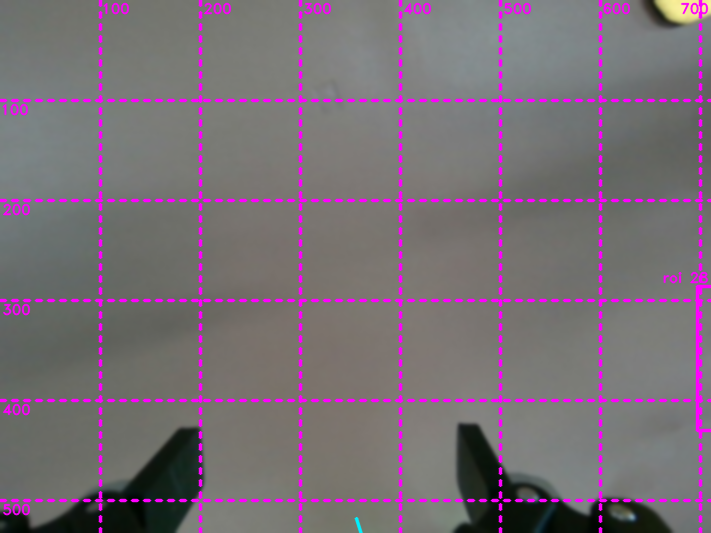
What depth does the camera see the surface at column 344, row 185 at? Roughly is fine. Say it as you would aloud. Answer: Forty-five centimetres
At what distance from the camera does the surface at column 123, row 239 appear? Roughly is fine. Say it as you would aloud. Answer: Forty-two centimetres
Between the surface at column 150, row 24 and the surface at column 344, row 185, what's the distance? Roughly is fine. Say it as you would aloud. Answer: Twenty-two centimetres
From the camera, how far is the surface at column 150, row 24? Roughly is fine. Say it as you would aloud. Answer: Thirty-seven centimetres
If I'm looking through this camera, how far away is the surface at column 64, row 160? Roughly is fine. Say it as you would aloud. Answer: Thirty-nine centimetres
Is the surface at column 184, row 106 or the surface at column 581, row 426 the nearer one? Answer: The surface at column 184, row 106
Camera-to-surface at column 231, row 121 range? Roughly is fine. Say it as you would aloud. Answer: Forty-one centimetres
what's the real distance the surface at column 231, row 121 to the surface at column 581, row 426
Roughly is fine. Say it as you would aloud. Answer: Sixty-two centimetres
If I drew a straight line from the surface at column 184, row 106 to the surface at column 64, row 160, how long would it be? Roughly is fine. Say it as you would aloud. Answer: Twelve centimetres
